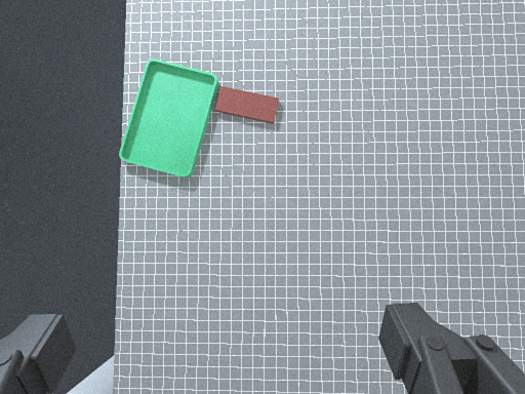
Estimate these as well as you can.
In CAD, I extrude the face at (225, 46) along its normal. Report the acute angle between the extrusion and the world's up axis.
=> about 0 degrees
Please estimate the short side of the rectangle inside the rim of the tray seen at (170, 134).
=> about 3.4 inches
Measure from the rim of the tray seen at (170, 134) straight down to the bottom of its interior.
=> about 0.4 inches
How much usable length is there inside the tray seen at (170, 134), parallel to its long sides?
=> about 5.0 inches
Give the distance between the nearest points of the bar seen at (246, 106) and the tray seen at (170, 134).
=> about 0.2 inches
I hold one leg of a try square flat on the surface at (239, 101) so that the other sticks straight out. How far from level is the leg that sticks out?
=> about 90 degrees
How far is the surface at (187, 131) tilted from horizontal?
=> about 0 degrees
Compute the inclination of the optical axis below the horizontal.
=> about 85 degrees
